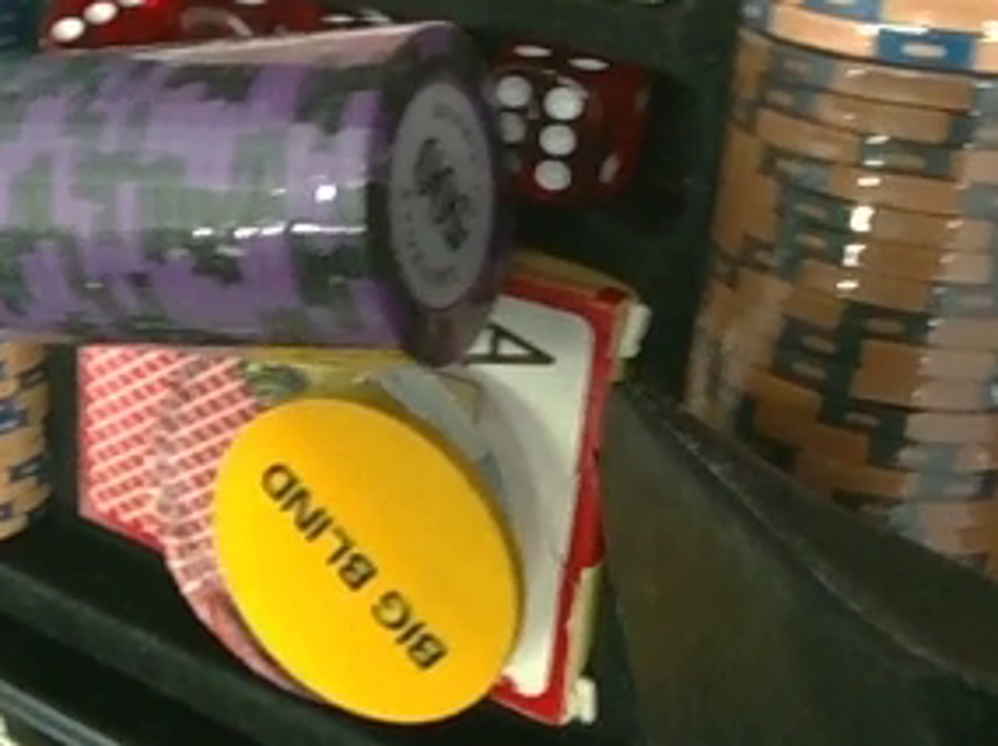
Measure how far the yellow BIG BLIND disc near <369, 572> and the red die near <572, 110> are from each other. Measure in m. Roughly 0.068 metres
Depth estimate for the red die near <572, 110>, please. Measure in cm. Roughly 16.9 centimetres
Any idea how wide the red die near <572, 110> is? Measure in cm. Roughly 1.7 centimetres
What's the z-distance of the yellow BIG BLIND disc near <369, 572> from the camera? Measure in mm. Roughly 186 millimetres
